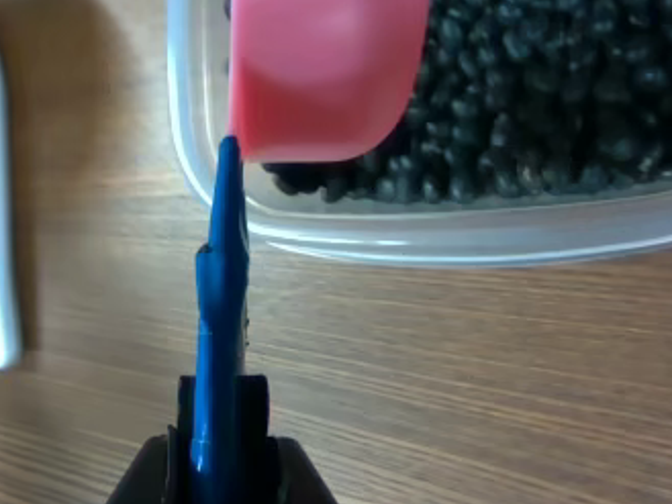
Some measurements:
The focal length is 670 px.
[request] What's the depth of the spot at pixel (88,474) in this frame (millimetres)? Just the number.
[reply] 326
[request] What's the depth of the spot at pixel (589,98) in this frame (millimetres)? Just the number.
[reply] 188
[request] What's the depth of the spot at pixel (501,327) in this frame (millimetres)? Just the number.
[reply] 231
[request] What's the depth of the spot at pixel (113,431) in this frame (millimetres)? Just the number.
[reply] 316
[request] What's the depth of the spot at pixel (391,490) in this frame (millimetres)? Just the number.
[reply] 252
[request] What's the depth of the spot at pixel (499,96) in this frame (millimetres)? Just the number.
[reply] 197
